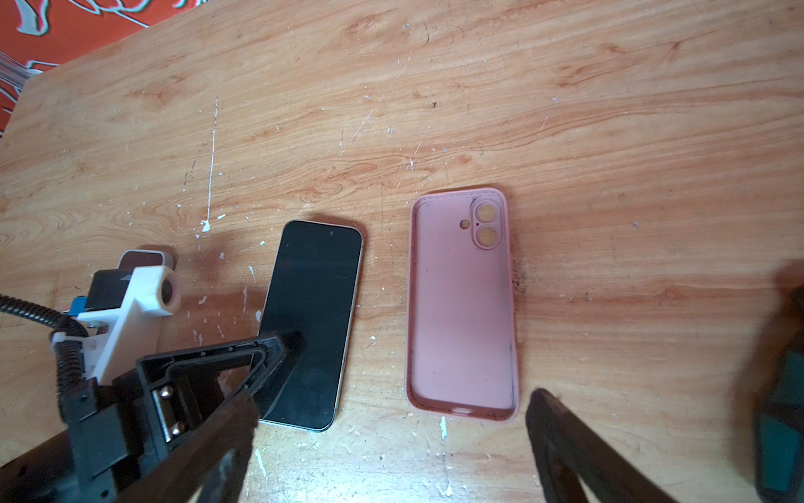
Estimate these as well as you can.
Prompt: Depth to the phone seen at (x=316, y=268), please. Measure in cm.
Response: about 24.3 centimeters

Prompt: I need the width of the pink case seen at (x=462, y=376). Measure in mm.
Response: about 76 millimeters

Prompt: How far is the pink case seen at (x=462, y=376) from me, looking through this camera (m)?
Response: about 0.193 meters

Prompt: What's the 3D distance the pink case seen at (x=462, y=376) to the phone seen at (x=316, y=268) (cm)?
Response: about 14.0 centimeters

